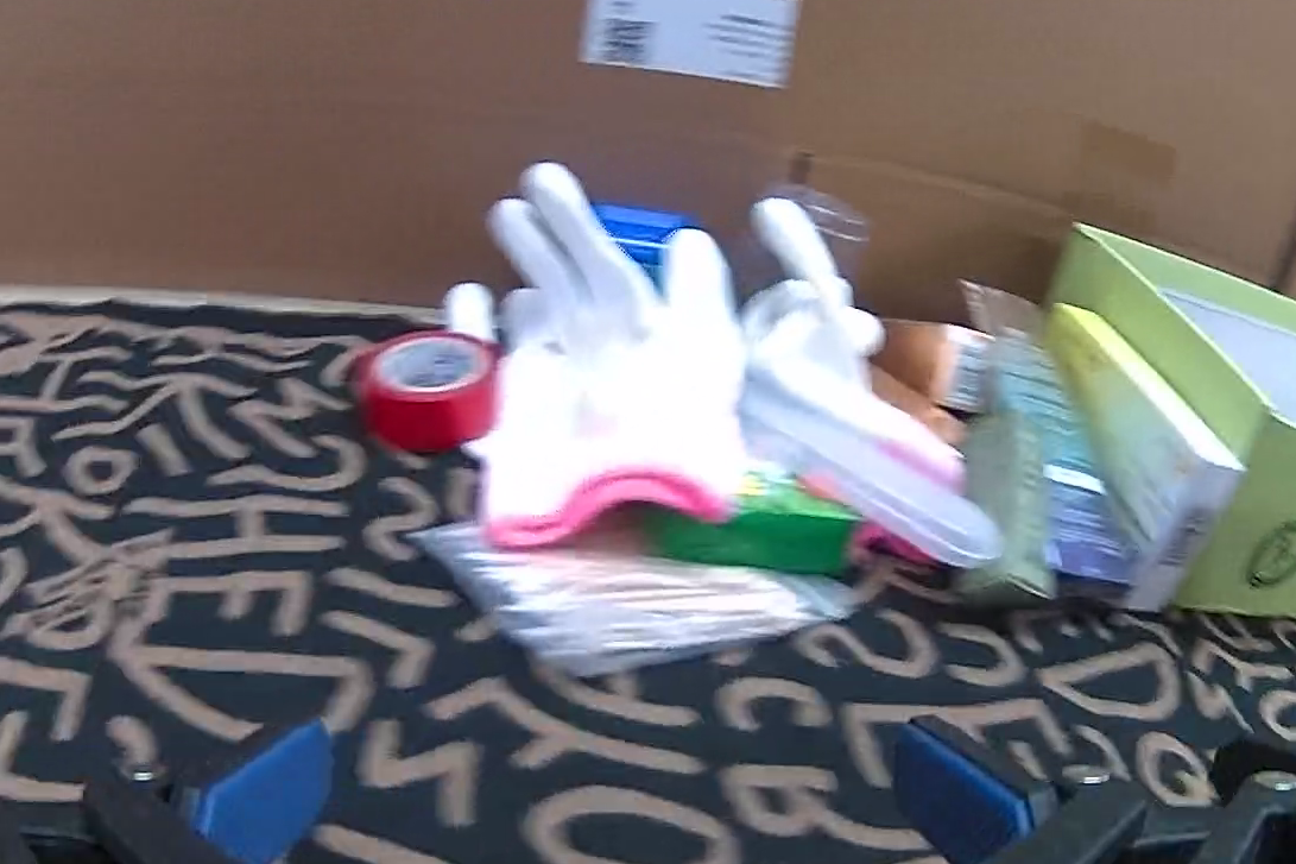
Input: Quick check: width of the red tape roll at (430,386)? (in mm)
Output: 44mm.
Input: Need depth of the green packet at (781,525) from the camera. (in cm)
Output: 24.6cm.
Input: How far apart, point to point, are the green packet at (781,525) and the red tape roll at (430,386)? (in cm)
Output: 11.6cm.
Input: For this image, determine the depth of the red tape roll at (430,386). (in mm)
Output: 274mm.
